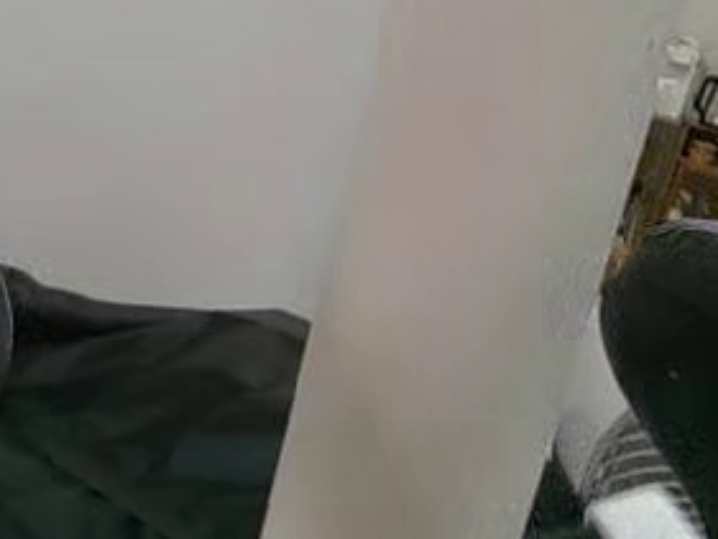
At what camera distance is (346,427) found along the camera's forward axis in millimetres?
113

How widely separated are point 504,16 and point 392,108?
0.55 inches

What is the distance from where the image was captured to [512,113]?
0.10 metres

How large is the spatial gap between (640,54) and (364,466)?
50 millimetres

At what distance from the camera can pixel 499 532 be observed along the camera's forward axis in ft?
0.36

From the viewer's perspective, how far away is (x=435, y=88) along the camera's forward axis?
0.332 ft

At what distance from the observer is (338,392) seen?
11.3 centimetres

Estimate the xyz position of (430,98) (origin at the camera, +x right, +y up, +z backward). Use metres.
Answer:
(0.007, 0.017, -0.102)

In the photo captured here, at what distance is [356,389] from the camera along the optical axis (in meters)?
0.11

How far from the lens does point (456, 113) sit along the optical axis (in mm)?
101

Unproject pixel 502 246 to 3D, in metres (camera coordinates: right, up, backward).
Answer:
(0.014, 0.002, -0.105)

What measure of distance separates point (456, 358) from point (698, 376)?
0.082ft

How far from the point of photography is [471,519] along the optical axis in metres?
0.11

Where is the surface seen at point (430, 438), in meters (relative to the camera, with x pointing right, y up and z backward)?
(0.007, -0.017, -0.110)

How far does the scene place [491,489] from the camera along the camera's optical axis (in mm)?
111
